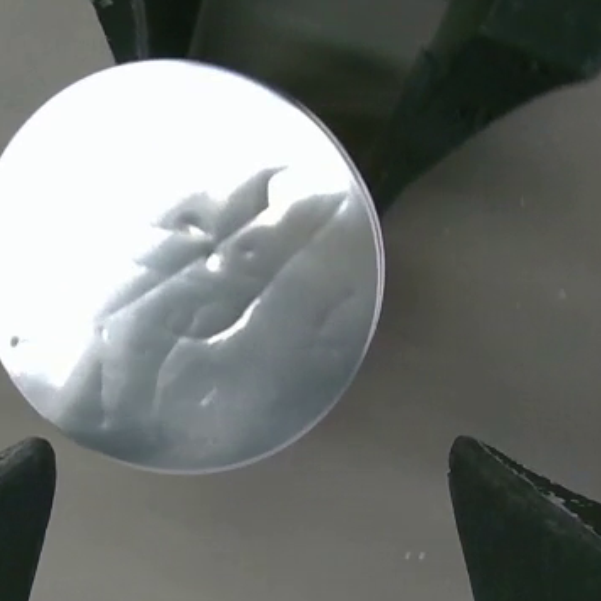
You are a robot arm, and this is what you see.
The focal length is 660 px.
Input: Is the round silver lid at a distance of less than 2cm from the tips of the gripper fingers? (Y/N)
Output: N
